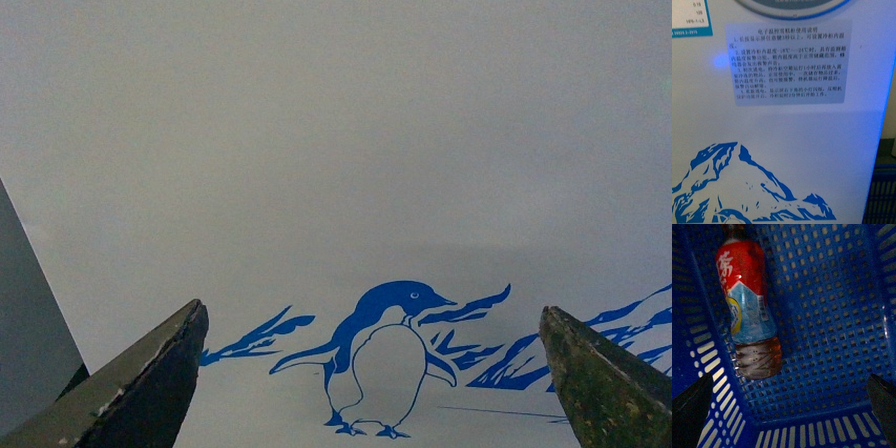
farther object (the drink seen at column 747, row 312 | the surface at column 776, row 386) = the surface at column 776, row 386
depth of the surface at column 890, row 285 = 243 millimeters
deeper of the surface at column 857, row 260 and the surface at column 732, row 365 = the surface at column 732, row 365
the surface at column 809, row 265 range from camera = 260 millimeters
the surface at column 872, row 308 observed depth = 266 millimeters
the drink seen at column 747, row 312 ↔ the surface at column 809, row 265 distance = 110 millimeters
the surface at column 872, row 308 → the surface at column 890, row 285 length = 36 millimeters
